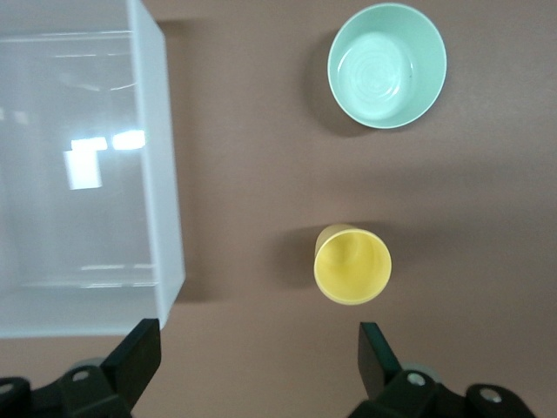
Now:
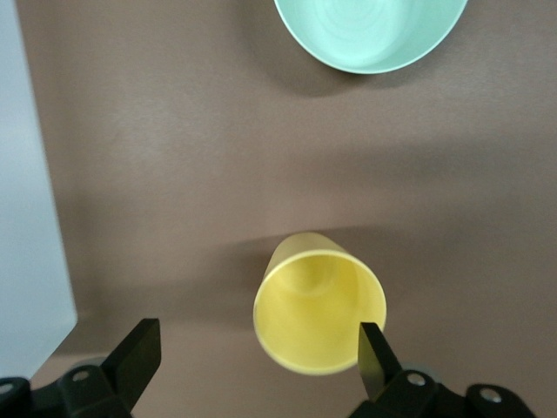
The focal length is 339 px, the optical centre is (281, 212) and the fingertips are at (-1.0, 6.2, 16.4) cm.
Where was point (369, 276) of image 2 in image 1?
[381, 247]
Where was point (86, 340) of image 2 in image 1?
[189, 294]
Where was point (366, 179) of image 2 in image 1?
[380, 190]
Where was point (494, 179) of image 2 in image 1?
[465, 192]
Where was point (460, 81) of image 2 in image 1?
[441, 129]
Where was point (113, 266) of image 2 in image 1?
[212, 243]
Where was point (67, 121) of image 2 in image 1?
[190, 149]
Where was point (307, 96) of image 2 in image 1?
[343, 136]
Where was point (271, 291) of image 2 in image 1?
[318, 260]
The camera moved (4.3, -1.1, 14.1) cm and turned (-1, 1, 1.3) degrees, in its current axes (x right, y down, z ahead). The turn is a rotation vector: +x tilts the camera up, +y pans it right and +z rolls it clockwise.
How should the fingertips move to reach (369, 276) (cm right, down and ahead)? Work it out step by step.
Match in image 1: (381, 247)
Lens distortion: small
With the camera's turn undone = (381, 247) rotated by (1, -1, -1.3) degrees = (375, 239)
Shift in y = 239 − 276 = -37 px
Pixels from centre = 239 − 212 = 27 px
Depth = (focal length × move down − pixels from centre × move ahead) / shift = (339 × (-1.1) − 27 × 14.1) / (-37) = (-372.9 − 380.7) / (-37) = -753.6 / (-37) = 20.4 cm
Right of the camera = (x − centre x) × depth / focal length = (369 − 281) × 20.4 / 339 = 5.3 cm
Down from the camera = (y − centre y) × depth / focal length = (276 − 212) × 20.4 / 339 = 3.9 cm
From the fingertips = (right, down, depth) − fingertips = (5.3, 3.9, 20.4) − (-1.0, 6.2, 16.4) = (6.3, -2.3, 4.0) cm
Between the fingers? no
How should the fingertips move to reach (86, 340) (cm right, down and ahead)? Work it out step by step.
Match in image 1: (189, 294)
Lens distortion: small
With the camera's turn undone = (189, 294) rotated by (1, -1, -1.3) degrees = (185, 290)
Shift in x = 185 − 86 = 99 px
Pixels from centre = 185 − 281 = -96 px
Depth = (focal length × move right − pixels from centre × move ahead) / shift = (339 × 4.3 − (-96) × 14.1) / 99 = (1457.7 − (-1353.6)) / 99 = 2811.3 / 99 = 28.4 cm
Right of the camera ≈ -16.5 cm
Down from the camera ≈ 10.9 cm
From the fingertips = (right, down, depth) − fingertips = (-16.5, 10.9, 28.4) − (-1.0, 6.2, 16.4) = (-15.5, 4.7, 12.0) cm
Between the fingers? no
